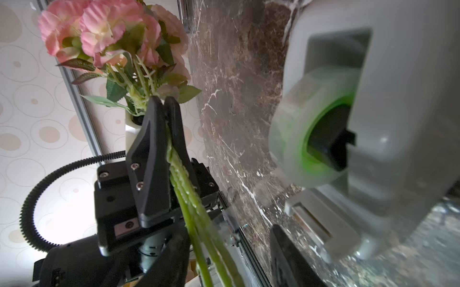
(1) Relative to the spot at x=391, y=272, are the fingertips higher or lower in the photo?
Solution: higher
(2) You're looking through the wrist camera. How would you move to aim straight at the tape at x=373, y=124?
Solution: right 4.3 cm, then up 7.1 cm
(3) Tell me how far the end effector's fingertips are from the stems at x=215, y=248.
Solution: 1.1 cm
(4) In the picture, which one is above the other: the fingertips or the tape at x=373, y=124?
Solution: the tape at x=373, y=124
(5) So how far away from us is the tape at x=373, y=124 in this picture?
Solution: 4.8 cm
